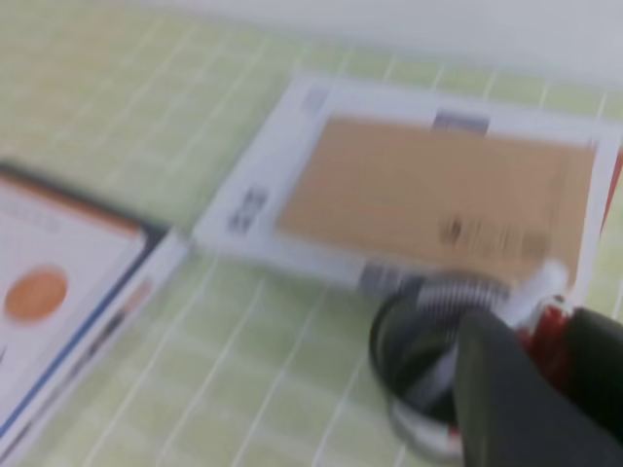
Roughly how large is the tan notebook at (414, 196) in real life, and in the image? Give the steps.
Physical size ≈ 21.2 cm
Edge pixels: (299, 182), (583, 218)
Size in the image = sqrt((583 - 299)^2 + (218 - 182)^2) = 286 px
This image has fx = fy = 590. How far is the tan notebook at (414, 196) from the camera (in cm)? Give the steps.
Depth = focal length * physical size / size in the image = 590 * 21.2 / 286 = 43.7 cm
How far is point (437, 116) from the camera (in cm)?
50.6
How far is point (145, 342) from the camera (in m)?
0.453
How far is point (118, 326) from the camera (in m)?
0.457
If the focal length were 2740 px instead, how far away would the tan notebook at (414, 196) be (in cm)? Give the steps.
Depth = focal length * physical size / size in the image = 2740 * 21.2 / 286 = 203.1 cm
